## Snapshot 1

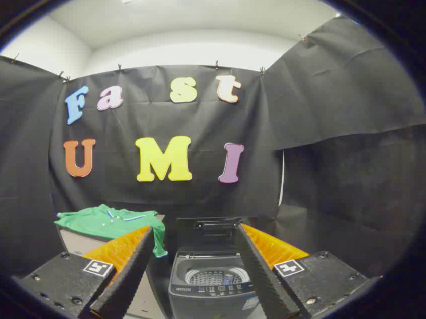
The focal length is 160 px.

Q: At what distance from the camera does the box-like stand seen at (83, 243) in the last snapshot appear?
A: About 31.6cm.
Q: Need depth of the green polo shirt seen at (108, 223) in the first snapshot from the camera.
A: About 45.9cm.
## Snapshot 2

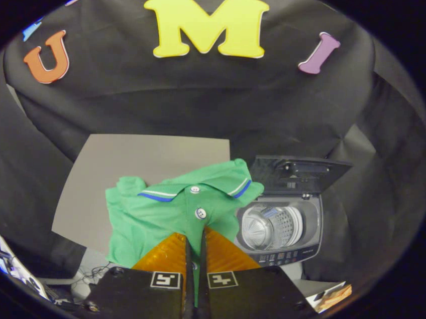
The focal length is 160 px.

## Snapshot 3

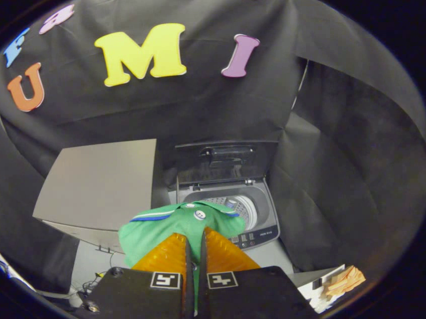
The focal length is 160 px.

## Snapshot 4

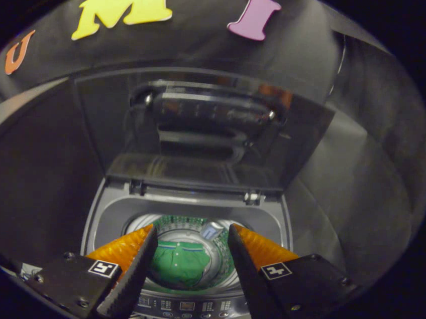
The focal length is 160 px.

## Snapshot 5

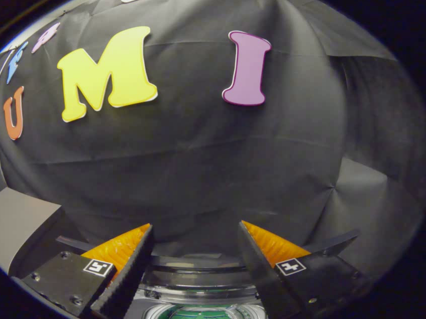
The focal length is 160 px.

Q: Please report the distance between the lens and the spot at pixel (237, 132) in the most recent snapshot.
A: The spot at pixel (237, 132) in the most recent snapshot sits about 48.0cm away.
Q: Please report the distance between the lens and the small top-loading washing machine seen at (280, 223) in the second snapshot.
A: Maybe 53.5cm.
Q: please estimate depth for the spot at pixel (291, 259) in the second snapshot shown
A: 36.7cm.
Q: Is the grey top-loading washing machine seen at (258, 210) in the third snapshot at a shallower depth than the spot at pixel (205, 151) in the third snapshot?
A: No.
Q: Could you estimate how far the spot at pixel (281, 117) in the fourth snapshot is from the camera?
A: The camera is 20.7cm from the spot at pixel (281, 117) in the fourth snapshot.
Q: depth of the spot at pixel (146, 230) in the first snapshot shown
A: About 12.8cm.
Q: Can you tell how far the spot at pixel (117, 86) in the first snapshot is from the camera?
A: I'd say 92.9cm.
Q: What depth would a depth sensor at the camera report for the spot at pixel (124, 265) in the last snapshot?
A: Roughly 6.5cm from the viewpoint.
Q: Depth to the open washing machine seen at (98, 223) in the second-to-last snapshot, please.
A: I'd say 20.7cm.
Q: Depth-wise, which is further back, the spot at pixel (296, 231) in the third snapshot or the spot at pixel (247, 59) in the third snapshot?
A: That's the spot at pixel (296, 231) in the third snapshot.
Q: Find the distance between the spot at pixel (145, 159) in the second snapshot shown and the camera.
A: About 30.1cm.
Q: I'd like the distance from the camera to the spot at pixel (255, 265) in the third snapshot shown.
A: About 7.6cm from the camera.
